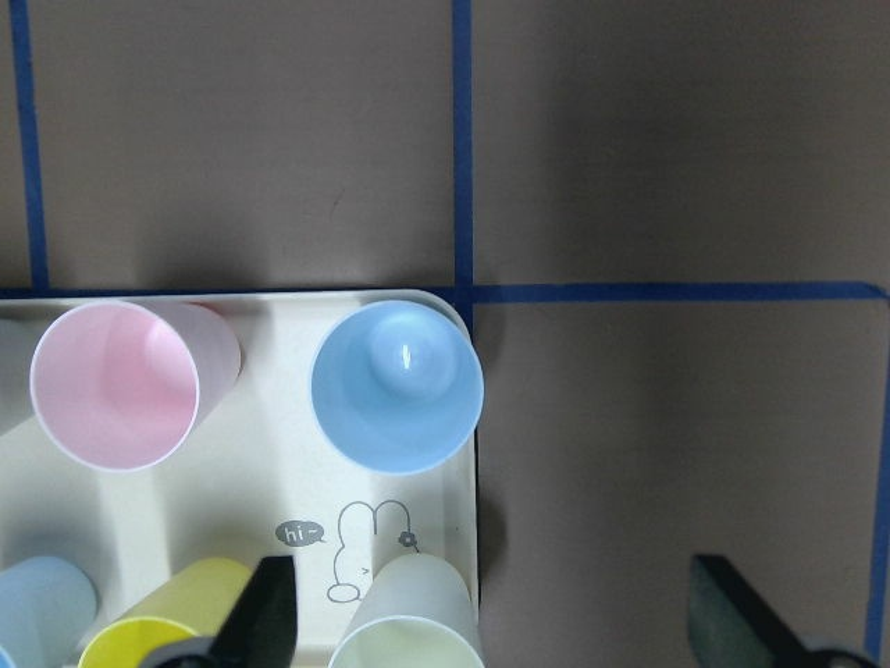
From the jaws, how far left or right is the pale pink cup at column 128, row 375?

Left: 182 millimetres

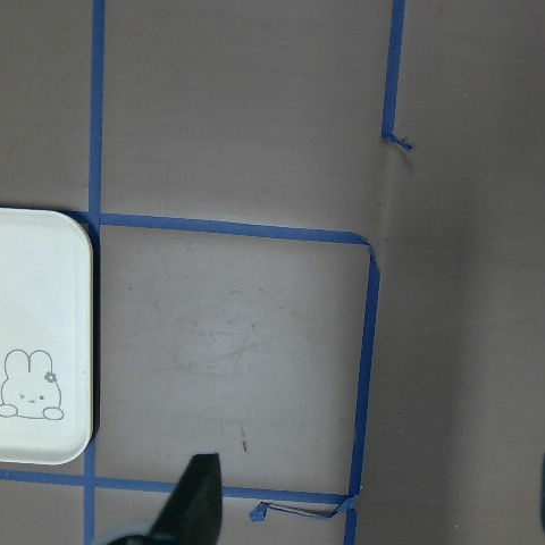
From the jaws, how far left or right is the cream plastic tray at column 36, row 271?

Left: 279 millimetres

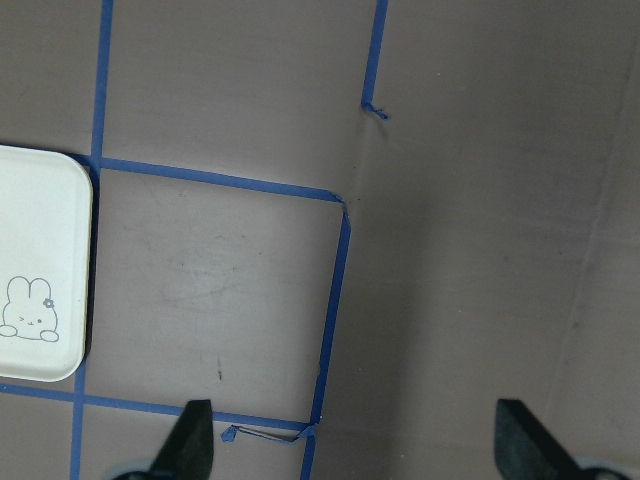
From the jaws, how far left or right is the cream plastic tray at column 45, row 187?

Left: 274 millimetres

